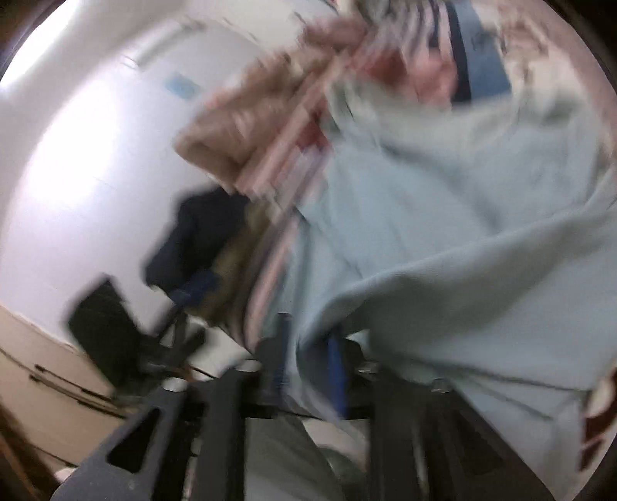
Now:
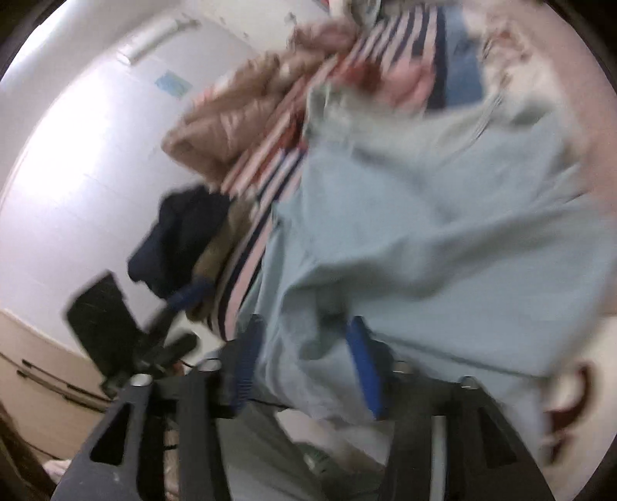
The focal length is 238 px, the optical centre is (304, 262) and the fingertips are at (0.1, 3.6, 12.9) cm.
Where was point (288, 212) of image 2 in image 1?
[315, 212]
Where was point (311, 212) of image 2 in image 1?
[339, 212]
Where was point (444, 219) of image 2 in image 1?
[483, 224]
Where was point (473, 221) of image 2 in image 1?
[514, 224]
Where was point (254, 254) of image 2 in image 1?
[276, 255]
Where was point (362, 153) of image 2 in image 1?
[390, 149]
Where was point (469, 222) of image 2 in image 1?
[510, 225]
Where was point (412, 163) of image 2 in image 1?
[444, 160]
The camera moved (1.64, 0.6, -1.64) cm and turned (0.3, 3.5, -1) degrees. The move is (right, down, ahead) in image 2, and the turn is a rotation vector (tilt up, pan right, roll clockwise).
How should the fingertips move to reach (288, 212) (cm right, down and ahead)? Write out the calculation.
Match in image 1: (315, 212)
Lens distortion: small
Corrected for the turn = (315, 212) rotated by (-0.3, -3.5, 1) degrees = (301, 213)
Shift in x = 301 − 288 = 13 px
Pixels from centre = 301 − 304 = -3 px
Depth = (focal length × move right − pixels from centre × move ahead) ÷ shift = (238 × 1.64 − (-3) × (-1.64)) ÷ 13 = (390.32 − 4.92) ÷ 13 = 385.4 ÷ 13 = 29.6 cm
Right of the camera = (x − centre x) × depth ÷ focal length = (288 − 304) × 29.6 ÷ 238 = -2.0 cm
Down from the camera = (y − centre y) × depth ÷ focal length = (212 − 262) × 29.6 ÷ 238 = -6.2 cm
Offset = (right, down, depth) − fingertips = (-2.0, -6.2, 29.6) − (0.1, 3.6, 12.9) = (-2.1, -9.8, 16.7) cm
Between the fingers? no
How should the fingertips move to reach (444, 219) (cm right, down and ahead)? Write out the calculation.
Match in image 1: (483, 224)
Lens distortion: too large to triangulate
Estimated depth ≈ 15.5 cm
Right of the camera ≈ 10.5 cm
Down from the camera ≈ -3.2 cm
Offset = (right, down, depth) − fingertips = (10.5, -3.2, 15.5) − (0.1, 3.6, 12.9) = (10.4, -6.8, 2.6) cm
Between the fingers? no
